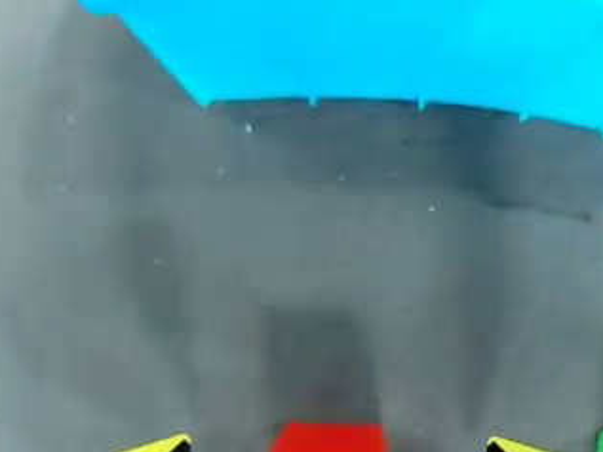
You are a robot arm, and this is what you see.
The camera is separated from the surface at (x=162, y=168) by thirteen centimetres.
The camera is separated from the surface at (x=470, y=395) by ten centimetres.
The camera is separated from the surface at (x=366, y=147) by twelve centimetres.
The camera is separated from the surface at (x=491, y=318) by eleven centimetres.
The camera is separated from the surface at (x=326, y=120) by twelve centimetres.
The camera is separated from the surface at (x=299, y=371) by eleven centimetres.
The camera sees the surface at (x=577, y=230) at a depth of eleven centimetres.
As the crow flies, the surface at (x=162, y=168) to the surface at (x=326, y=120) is six centimetres.
